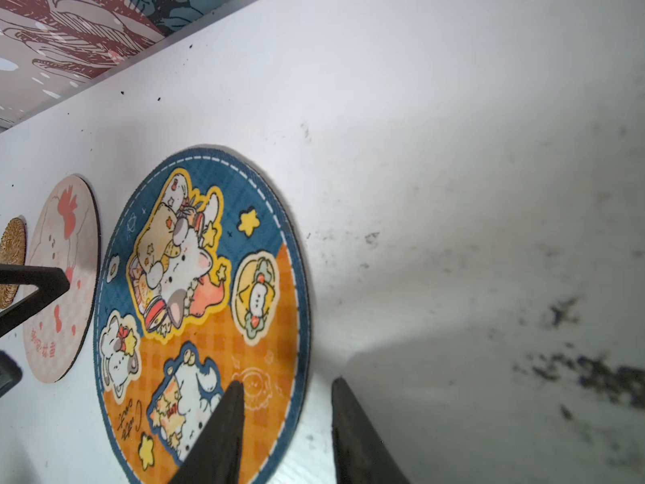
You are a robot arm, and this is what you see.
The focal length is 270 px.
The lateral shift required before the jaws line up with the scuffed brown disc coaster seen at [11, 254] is fourteen inches left.
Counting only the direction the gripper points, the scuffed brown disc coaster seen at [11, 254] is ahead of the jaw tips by nine inches.
